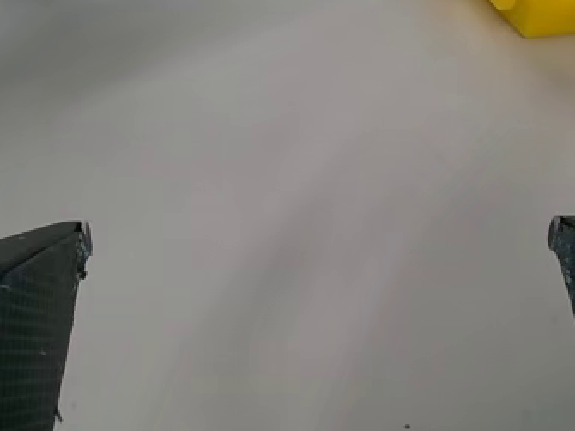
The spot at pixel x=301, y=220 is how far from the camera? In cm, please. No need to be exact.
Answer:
22 centimeters or so.
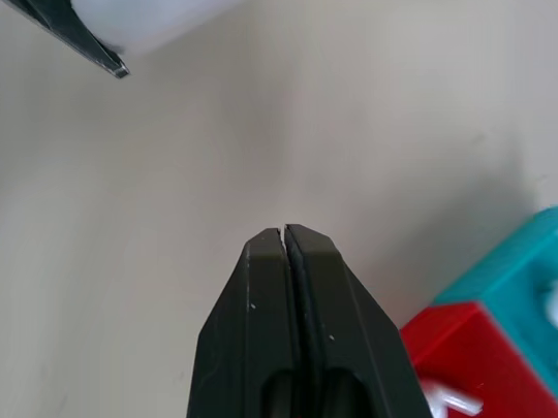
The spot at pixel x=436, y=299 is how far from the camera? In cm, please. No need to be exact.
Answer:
20 centimeters or so.
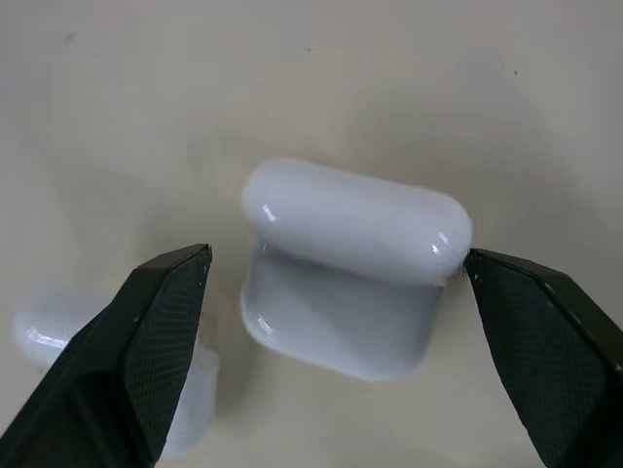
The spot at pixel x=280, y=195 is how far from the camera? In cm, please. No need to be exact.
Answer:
8 centimeters or so.
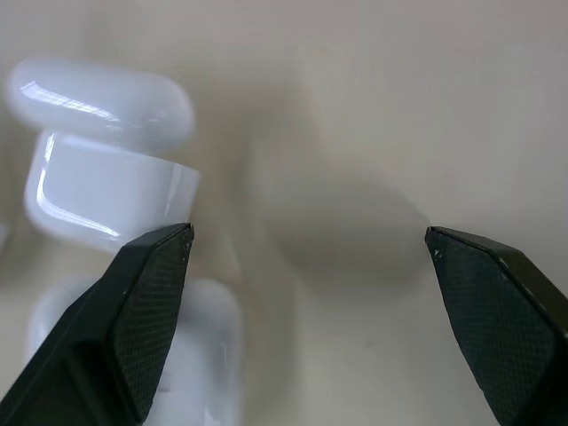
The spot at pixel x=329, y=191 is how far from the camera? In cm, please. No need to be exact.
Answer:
11 centimeters or so.
